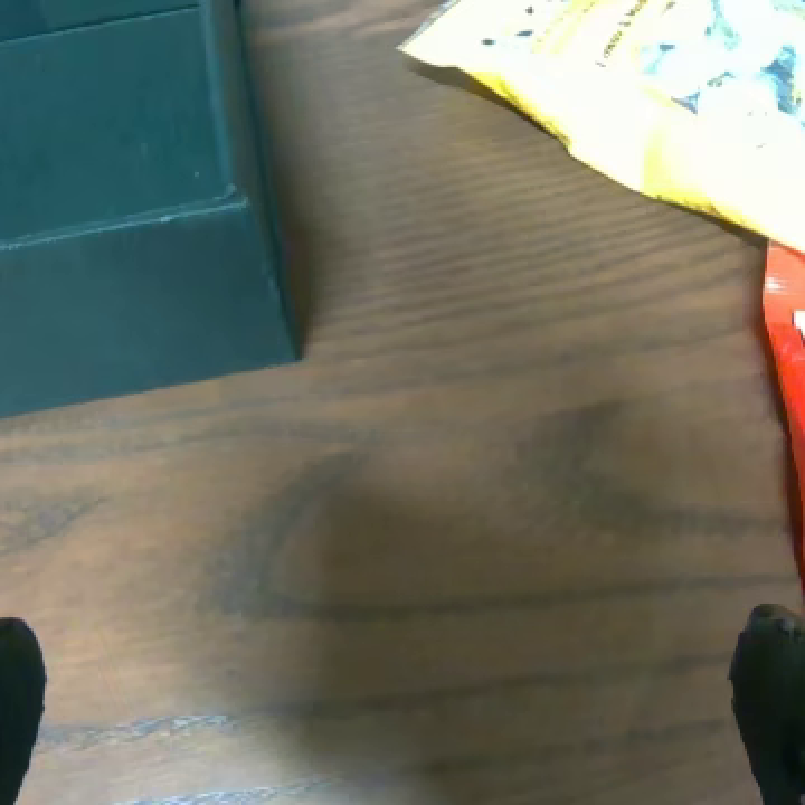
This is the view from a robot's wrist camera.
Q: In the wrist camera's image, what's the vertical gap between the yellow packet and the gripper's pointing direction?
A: 6.0 centimeters up.
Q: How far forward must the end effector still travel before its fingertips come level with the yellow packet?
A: 18.1 centimeters.
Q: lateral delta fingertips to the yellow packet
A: 12.0 centimeters to the right.
